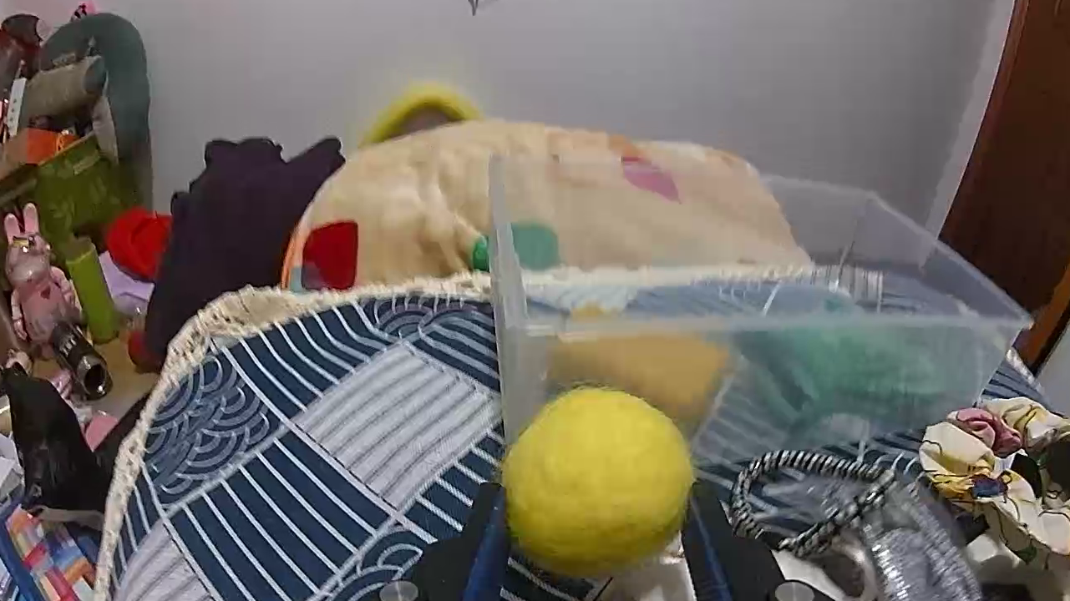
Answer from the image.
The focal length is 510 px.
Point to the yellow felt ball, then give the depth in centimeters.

(x=599, y=481), 10.6 cm

